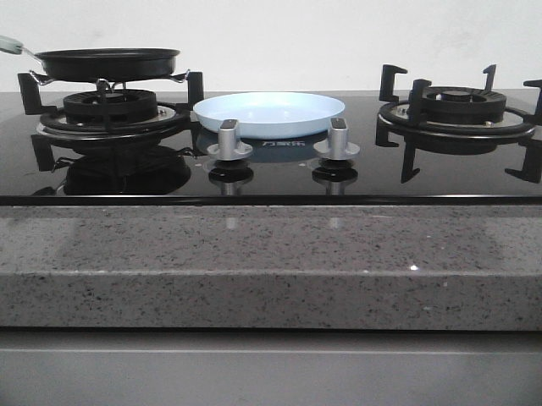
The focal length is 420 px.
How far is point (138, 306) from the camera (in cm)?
24.5
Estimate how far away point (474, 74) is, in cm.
76.8
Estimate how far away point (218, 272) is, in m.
0.236
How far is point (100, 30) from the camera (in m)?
0.758
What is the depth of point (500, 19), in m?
0.738
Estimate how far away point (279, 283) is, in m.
0.236
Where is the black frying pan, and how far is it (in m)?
(90, 64), 0.442 m
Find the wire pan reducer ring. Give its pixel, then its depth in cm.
(47, 80), 50.4 cm
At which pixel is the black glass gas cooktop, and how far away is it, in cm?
(341, 165), 36.2 cm
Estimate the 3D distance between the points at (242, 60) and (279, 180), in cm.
24.6
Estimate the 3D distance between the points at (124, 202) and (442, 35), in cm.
67.3
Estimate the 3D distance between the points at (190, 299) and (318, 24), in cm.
64.0
